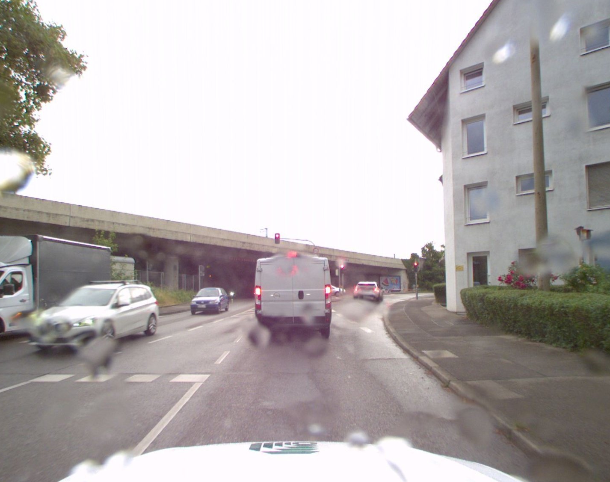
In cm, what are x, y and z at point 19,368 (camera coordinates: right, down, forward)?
(-530, 233, 713)

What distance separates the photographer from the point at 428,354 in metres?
7.90

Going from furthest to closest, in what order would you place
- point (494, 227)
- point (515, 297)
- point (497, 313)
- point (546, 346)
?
point (494, 227), point (497, 313), point (515, 297), point (546, 346)

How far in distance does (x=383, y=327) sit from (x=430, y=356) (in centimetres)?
621

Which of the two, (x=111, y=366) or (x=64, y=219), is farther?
(x=64, y=219)

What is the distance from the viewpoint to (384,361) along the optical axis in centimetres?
766

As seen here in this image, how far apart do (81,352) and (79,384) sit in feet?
12.5

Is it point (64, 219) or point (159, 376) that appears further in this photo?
point (64, 219)

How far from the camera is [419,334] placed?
35.4ft

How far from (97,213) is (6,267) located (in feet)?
75.0

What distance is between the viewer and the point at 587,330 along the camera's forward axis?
284 inches

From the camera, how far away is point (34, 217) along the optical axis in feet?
95.8

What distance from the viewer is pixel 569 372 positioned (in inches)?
231

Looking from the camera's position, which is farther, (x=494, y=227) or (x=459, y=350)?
(x=494, y=227)

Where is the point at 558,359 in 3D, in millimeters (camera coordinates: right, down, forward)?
(4104, 1929, 6890)

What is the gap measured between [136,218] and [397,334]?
1198 inches

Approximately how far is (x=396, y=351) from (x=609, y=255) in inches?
411

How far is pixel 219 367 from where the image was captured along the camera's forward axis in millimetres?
7066

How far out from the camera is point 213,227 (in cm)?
4244

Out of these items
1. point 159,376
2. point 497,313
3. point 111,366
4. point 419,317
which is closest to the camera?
point 159,376

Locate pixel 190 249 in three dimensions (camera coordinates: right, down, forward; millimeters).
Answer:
(-12093, 991, 42940)

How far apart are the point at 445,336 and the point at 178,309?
1804 centimetres

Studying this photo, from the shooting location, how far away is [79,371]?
685cm
